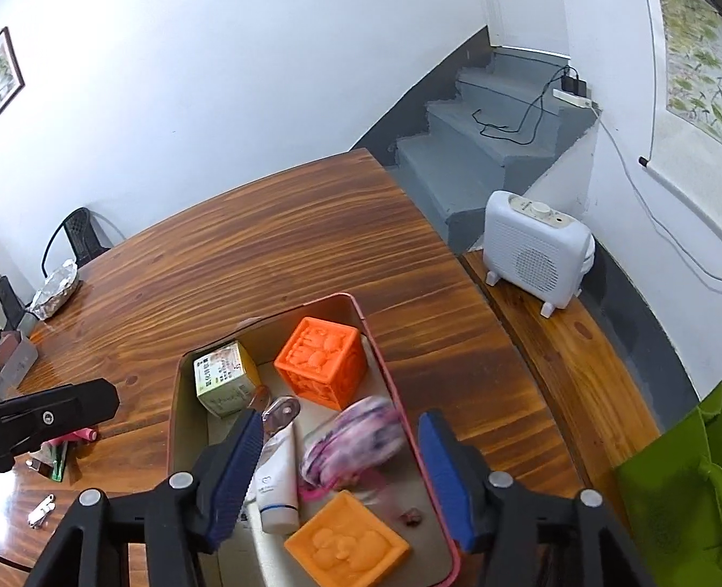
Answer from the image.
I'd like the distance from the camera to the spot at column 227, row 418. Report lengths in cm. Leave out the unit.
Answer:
27.7
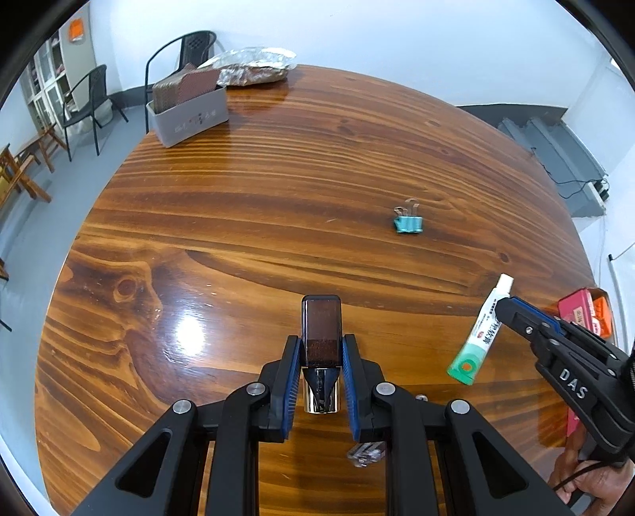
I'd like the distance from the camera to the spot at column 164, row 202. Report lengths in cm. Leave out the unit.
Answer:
21.5
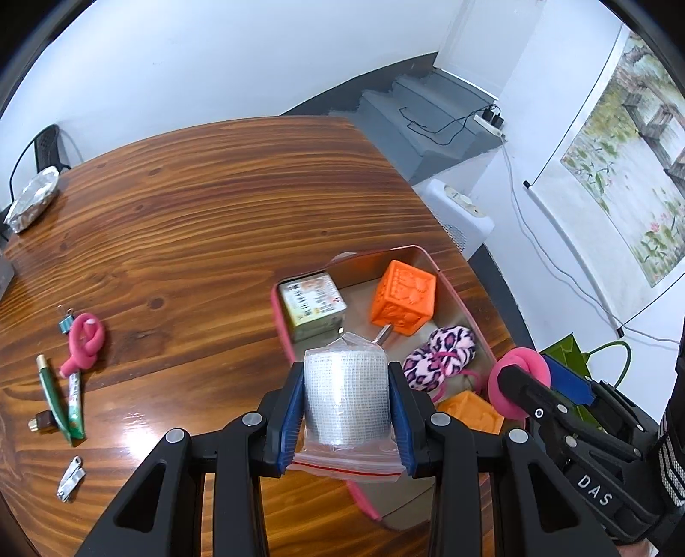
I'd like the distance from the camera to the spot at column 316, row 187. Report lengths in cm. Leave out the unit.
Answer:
40.0
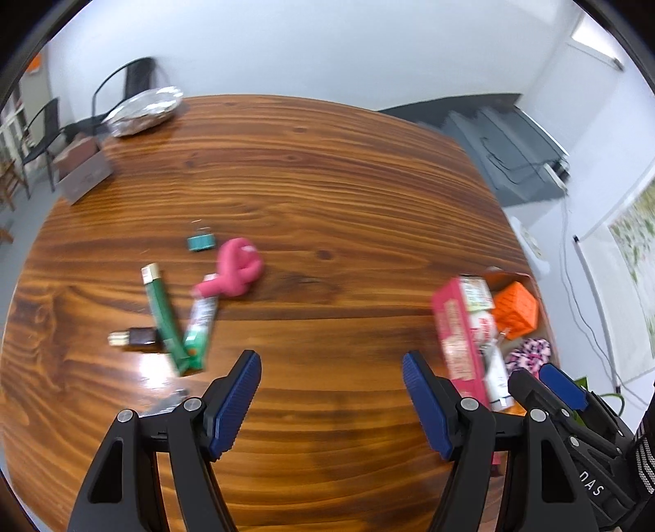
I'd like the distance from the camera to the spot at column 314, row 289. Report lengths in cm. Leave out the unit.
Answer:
27.5
